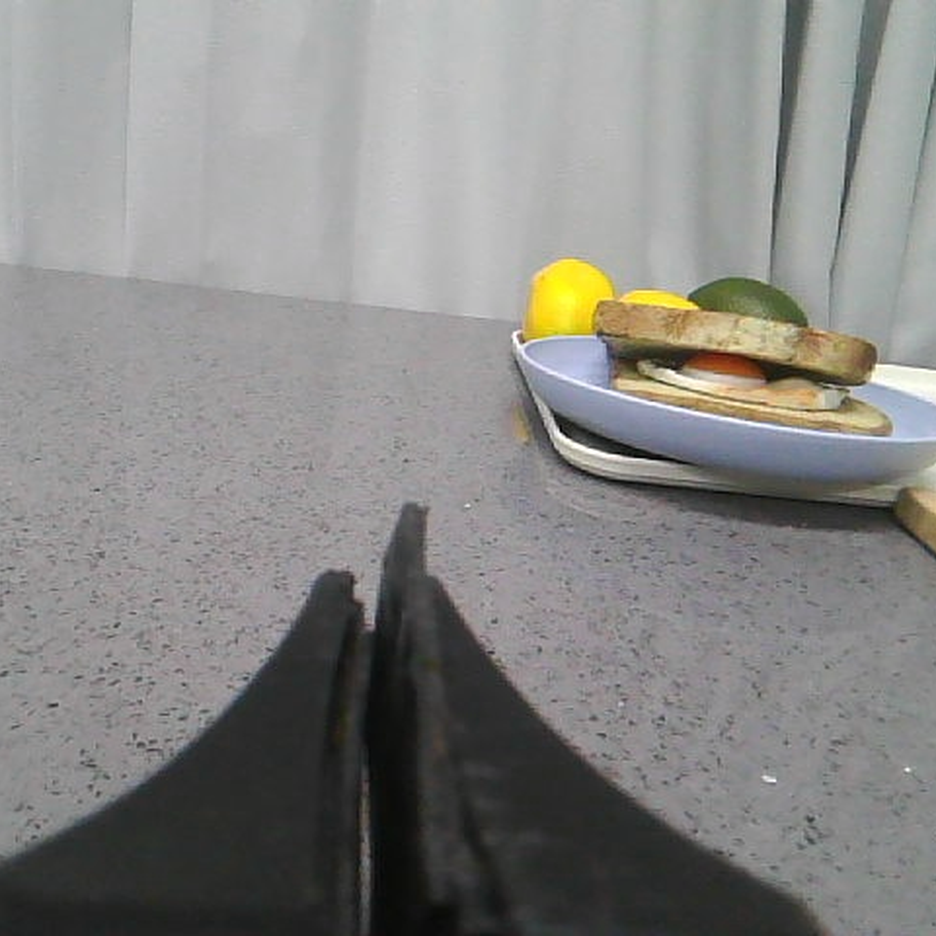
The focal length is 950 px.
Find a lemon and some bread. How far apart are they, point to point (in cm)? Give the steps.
Lemon: at (570, 287), depth ≈ 63.9 cm
Bread: at (662, 332), depth ≈ 49.9 cm
Offset across the image ≈ 4.8 cm
Depth offset = 63.9 - 49.9 = 14.0 cm
Straight-line distance = √(offset across the image² + depth offset²) = √(4.8² + 14.0²) = 14.8 cm
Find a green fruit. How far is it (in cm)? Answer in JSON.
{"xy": [734, 293], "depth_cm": 65.4}
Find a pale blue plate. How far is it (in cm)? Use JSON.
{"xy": [779, 459], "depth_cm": 41.9}
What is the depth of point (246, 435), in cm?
47.5
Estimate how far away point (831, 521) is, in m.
0.447
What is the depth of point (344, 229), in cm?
76.7
